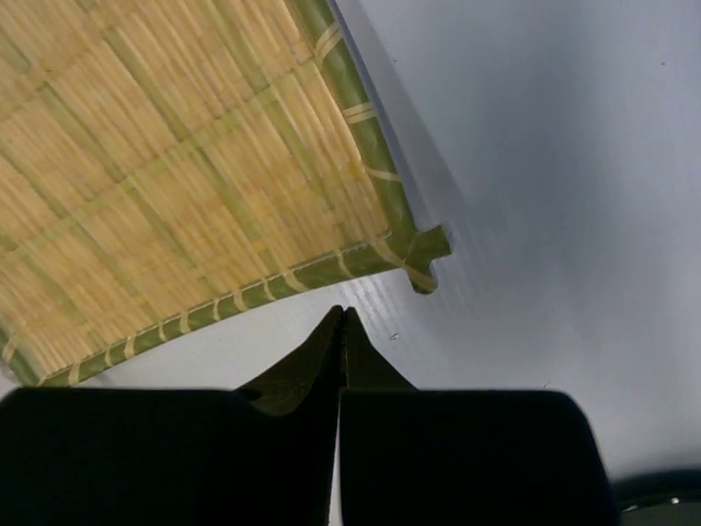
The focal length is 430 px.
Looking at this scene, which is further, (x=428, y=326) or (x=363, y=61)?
(x=428, y=326)

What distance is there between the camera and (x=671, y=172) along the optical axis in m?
0.130

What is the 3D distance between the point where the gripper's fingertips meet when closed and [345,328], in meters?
0.029

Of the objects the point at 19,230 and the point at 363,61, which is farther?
the point at 19,230

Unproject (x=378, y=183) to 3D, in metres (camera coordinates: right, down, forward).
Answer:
(0.005, -0.023, 0.129)

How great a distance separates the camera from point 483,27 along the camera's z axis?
0.380ft

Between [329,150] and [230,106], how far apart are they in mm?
35

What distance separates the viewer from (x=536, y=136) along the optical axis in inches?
5.11

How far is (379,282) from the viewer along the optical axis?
0.169 metres

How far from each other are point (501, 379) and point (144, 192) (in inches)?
6.55

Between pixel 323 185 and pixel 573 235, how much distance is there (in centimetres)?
8.7

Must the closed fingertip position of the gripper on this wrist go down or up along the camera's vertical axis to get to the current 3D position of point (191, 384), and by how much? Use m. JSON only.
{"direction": "down", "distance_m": 0.045}

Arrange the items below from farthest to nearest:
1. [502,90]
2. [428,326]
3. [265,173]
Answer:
1. [428,326]
2. [265,173]
3. [502,90]

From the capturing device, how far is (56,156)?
0.514ft

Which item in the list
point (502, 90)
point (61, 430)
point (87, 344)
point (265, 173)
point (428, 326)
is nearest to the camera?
point (61, 430)

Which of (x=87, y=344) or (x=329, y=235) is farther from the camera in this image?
(x=87, y=344)

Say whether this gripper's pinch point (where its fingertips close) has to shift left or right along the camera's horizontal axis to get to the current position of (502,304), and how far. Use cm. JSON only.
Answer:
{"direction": "right", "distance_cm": 6.1}

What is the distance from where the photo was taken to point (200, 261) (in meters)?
0.171

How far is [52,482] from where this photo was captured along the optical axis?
0.030m

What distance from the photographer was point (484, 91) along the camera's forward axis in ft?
0.409

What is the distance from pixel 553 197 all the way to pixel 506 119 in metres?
0.031

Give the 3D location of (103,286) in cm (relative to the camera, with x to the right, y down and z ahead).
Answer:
(-11.4, 1.2, 19.0)

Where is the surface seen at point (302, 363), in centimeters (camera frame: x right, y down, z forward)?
(-1.2, 2.2, 9.3)

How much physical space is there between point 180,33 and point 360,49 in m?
0.054

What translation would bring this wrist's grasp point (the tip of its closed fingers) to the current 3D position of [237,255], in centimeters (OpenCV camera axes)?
(-4.1, -2.1, 1.6)

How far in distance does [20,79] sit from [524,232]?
0.177 m

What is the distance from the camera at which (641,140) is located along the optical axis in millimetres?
126
